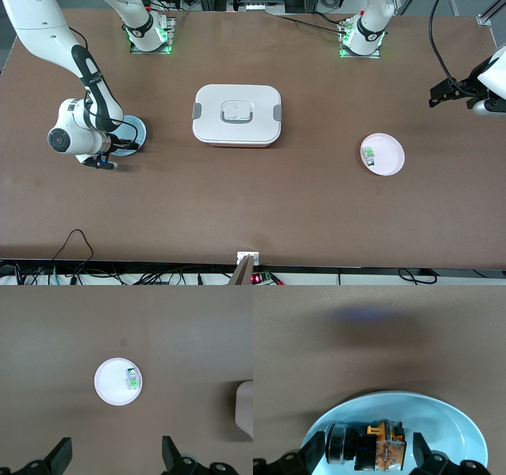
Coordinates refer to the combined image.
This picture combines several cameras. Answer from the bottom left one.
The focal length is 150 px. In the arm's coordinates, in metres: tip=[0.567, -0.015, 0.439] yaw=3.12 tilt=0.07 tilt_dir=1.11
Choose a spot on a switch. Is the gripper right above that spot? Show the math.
Switch: at (133, 380)
Where the gripper would land: (128, 381)
Gap right in the picture: about 0.019 m
Gap up in the picture: about 0.004 m
Picture right, in the arm's axes = (cos(yaw), sin(yaw)) = (cos(3.12), sin(3.12)) = (-1.000, 0.022)
Picture up, in the arm's axes = (-sin(yaw), cos(yaw)) = (-0.022, -1.000)
Move = gap right * picture right + gap up * picture up = 0.019 * (-1.000, 0.022) + 0.004 * (-0.022, -1.000) = (-0.019, -0.004) m
New position = tip + move = (0.567, -0.015) + (-0.019, -0.004) = (0.548, -0.019) m
Length of the move = sqrt((-0.019)^2 + (-0.004)^2) = 0.019 m
Lined up (within 0.02 m)? 0.019 < 0.02, so yes
